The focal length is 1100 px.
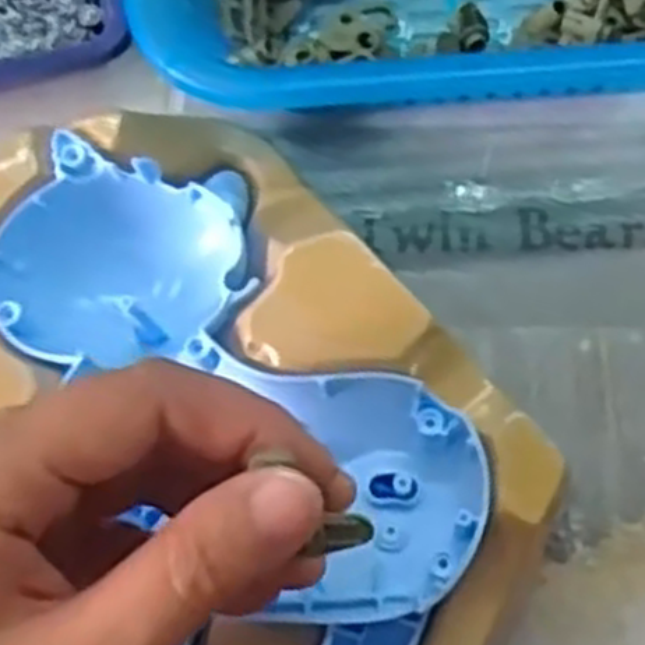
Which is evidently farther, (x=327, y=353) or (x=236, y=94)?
(x=236, y=94)

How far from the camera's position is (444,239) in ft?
1.186

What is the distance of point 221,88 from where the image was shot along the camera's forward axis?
32.7 centimetres

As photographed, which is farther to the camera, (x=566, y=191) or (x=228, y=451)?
(x=566, y=191)

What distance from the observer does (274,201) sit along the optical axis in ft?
1.091

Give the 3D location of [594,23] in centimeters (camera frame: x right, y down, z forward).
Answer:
(8.9, -9.8, 34.9)

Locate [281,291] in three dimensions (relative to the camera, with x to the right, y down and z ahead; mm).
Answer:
(-11, -9, 305)

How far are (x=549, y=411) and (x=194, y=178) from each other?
130 millimetres

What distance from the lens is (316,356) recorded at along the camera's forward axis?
0.298m

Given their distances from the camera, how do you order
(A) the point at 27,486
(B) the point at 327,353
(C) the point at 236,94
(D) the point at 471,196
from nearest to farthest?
(A) the point at 27,486, (B) the point at 327,353, (C) the point at 236,94, (D) the point at 471,196

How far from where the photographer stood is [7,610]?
0.218 m

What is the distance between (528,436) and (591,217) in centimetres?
10.3

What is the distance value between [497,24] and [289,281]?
0.139 metres

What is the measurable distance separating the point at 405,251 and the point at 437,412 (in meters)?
0.080

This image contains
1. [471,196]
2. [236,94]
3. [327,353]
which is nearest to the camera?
[327,353]

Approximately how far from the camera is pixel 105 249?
0.336 metres

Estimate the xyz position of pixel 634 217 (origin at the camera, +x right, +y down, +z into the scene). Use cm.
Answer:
(10.3, -3.5, 35.8)

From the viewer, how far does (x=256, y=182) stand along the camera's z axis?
341 millimetres

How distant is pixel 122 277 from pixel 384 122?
0.106 m

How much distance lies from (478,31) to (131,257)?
13.7cm

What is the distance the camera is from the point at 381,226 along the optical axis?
1.189 feet

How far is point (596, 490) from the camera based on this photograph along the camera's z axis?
0.333m

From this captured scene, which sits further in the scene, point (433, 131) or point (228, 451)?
point (433, 131)
